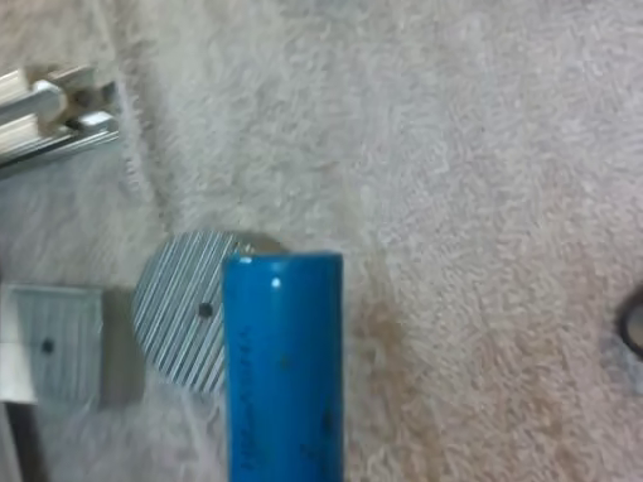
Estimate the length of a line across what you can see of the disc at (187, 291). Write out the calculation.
Physical span: about 4.7 cm
Opposite edges: (169, 380), (201, 231)
Span in pixels = sqrt((201 - 169)^2 + (380 - 231)^2) = 152 px
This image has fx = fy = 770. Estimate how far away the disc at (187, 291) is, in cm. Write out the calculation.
Distance from the camera = focal length * physical span / span in pixels = 770 * 4.7 / 152 = 23.8 cm
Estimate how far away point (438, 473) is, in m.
0.232
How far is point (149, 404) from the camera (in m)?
0.268
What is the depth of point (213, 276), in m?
0.225
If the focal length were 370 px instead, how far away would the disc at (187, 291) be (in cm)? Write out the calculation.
Distance from the camera = focal length * physical span / span in pixels = 370 * 4.7 / 152 = 11.4 cm
